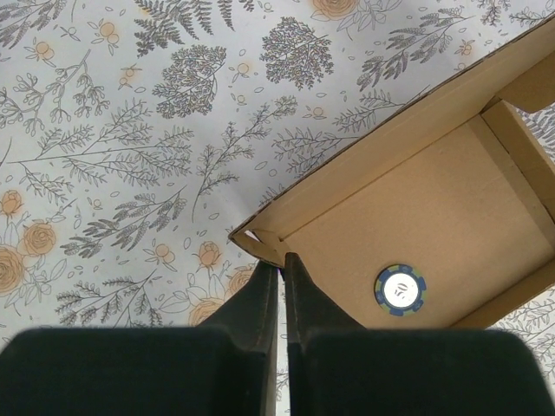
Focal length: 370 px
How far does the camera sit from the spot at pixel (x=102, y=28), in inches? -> 12.7
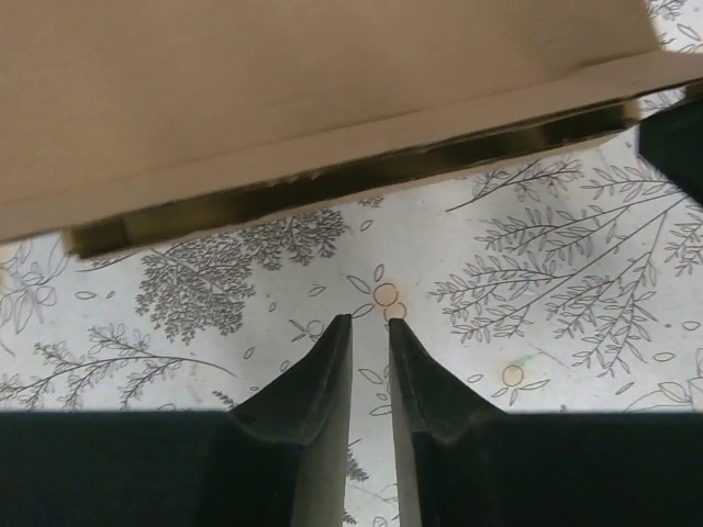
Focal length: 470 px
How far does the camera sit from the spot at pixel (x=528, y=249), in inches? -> 7.0
